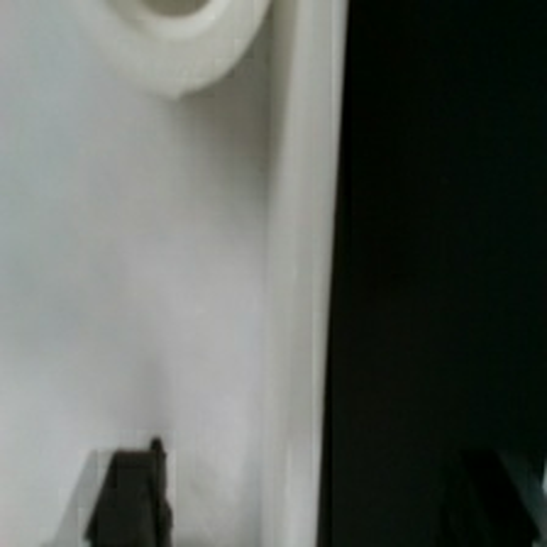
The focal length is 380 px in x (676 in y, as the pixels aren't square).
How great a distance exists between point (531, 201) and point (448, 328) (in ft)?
0.095

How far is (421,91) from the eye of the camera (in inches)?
3.58

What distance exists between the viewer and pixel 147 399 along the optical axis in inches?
3.53

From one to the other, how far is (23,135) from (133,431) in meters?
0.042

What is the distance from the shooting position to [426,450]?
0.112 m

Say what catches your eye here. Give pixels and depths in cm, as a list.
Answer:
- round socket (184, 37): 6.0 cm

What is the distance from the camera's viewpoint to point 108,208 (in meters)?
0.080

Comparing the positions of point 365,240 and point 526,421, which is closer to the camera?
point 365,240

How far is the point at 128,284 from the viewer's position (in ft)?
0.275

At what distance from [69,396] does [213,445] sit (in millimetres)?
33

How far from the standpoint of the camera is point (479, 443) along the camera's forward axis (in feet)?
0.380

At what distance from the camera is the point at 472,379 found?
11.1cm

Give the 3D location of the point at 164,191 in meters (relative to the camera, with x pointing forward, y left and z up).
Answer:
(0.082, 0.024, 0.009)

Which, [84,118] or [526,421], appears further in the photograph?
[526,421]

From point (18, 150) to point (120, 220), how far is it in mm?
20

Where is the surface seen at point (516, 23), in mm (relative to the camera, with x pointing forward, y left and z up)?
(93, -58, 34)

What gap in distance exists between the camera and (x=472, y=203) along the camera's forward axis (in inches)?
3.92

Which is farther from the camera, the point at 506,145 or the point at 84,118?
the point at 506,145
